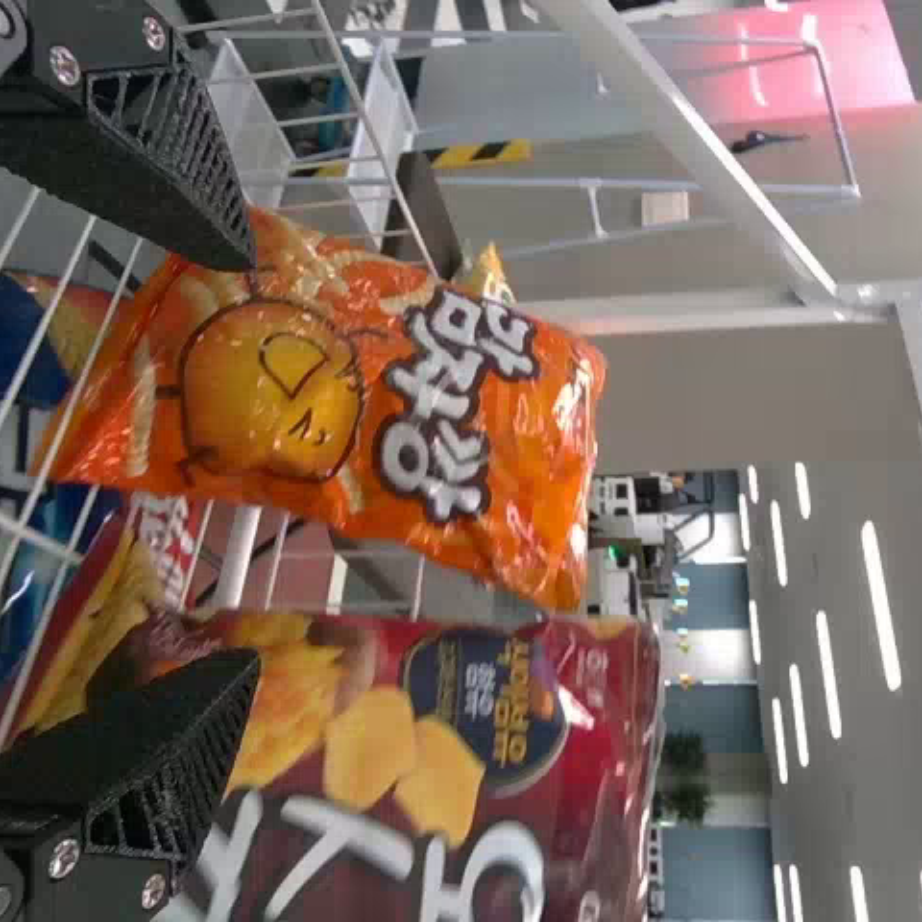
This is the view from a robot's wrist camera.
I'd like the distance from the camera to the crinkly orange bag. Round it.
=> 31 cm
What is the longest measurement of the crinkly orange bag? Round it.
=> 22 cm
